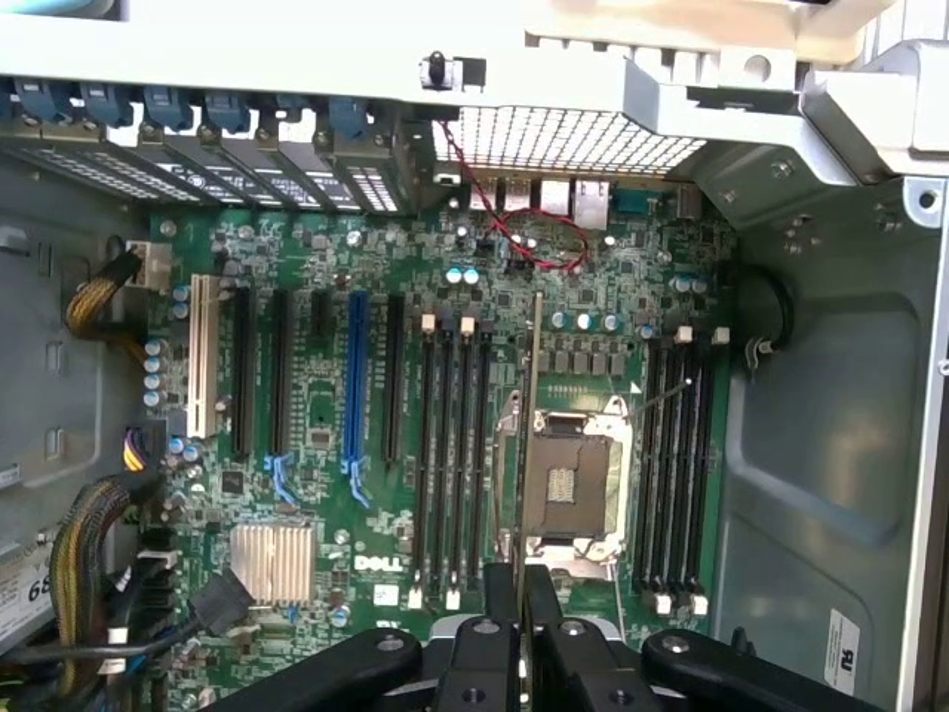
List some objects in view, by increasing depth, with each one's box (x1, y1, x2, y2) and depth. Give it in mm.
1. black cable bundle: [50, 472, 160, 697]; 241 mm
2. black cable bundle: [65, 251, 145, 363]; 252 mm
3. black cable connector: [188, 568, 254, 636]; 276 mm
4. black cable bundle: [737, 264, 796, 374]; 305 mm
5. red wire: [440, 122, 589, 271]; 318 mm
6. silver heatsink: [230, 524, 314, 604]; 322 mm
7. green motherboard: [150, 191, 734, 711]; 325 mm
8. metal CPU socket: [523, 435, 612, 538]; 329 mm

